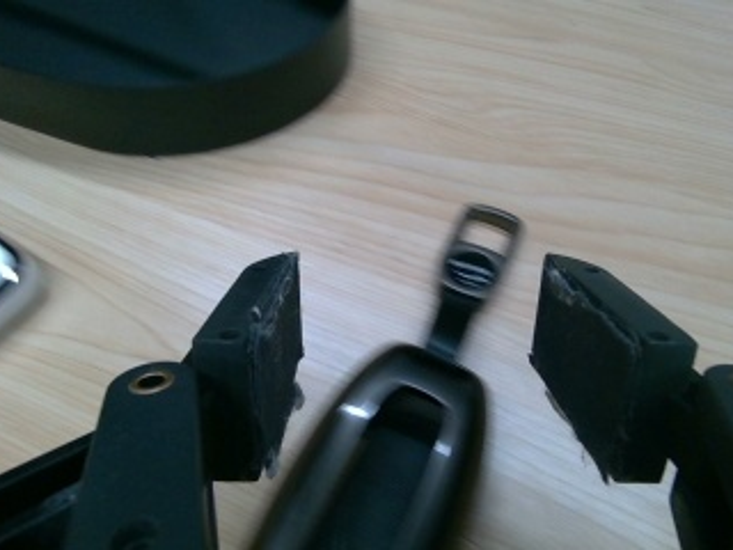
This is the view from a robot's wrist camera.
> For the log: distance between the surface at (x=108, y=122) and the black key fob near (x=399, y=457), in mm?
Around 156 mm
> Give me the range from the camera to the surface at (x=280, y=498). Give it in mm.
Around 106 mm
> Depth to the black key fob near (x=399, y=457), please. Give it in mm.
Around 110 mm
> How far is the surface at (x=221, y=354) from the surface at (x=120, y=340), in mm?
Around 91 mm
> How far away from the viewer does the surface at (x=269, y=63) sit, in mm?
Around 179 mm
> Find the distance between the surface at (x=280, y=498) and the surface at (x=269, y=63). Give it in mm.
Around 144 mm
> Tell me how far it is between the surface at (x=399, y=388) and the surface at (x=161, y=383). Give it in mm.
Around 62 mm
